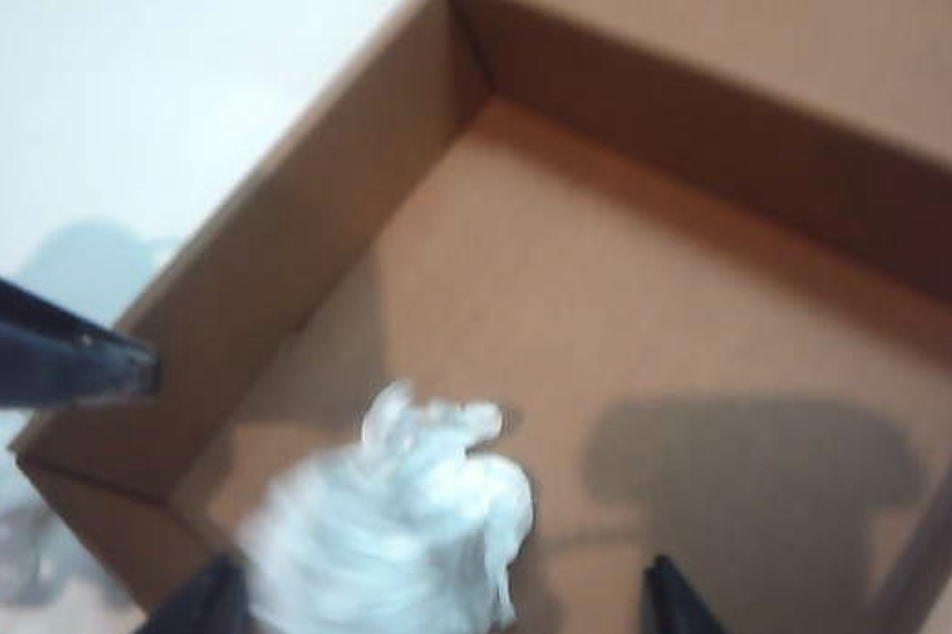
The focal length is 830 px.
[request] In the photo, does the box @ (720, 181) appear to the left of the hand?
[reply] Nope.
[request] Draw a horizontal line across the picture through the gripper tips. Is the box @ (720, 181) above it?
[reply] Yep.
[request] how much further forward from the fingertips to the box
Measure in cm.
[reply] 17.0 centimetres.
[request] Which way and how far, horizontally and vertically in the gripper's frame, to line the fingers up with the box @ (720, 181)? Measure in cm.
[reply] Right by 6.5 centimetres, down by 3.1 centimetres.
